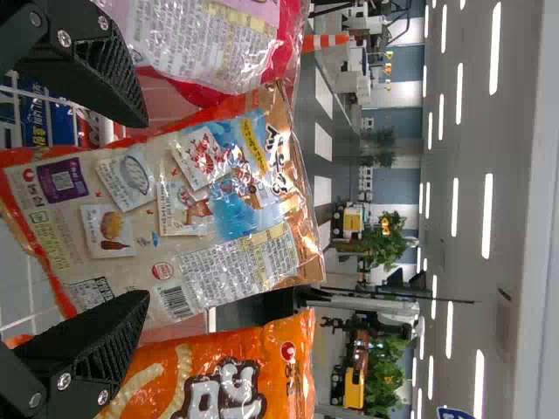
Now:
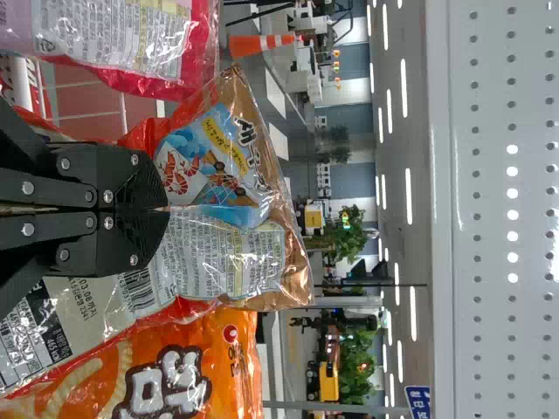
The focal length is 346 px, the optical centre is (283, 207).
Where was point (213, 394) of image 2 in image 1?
[268, 411]
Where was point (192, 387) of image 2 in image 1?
[247, 402]
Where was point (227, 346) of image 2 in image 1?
[284, 363]
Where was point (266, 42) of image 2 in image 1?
[320, 41]
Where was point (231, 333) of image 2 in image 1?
[289, 351]
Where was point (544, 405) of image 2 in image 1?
out of view
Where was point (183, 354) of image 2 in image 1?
[241, 369]
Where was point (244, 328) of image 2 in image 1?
[301, 346]
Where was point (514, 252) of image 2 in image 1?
out of view
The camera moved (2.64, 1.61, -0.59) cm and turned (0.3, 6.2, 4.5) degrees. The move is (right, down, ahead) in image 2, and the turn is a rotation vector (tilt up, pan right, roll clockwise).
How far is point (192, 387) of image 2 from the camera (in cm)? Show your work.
Match in image 1: (247, 402)
Lens distortion: small
Corrected for the turn = (247, 402) rotated by (-0.3, -6.2, -4.5) degrees = (224, 411)
Parallax in x = 224 - 192 = 32 px
Pixels from centre = 224 - 283 = -59 px
Depth = (focal length * move right - pixels from centre * move ahead) / parallax = (346 * 2.64 - (-59) * (-0.59)) / 32 = (913.44 - 34.81) / 32 = 878.63 / 32 = 27.5 cm
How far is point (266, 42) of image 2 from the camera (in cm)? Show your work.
Match in image 1: (320, 41)
Lens distortion: small
Corrected for the turn = (320, 41) rotated by (-0.3, -6.2, -4.5) degrees = (269, 43)
Parallax in x = 269 - 266 = 3 px, too small to triangulate
Depth by eye ≈ 368.0 cm
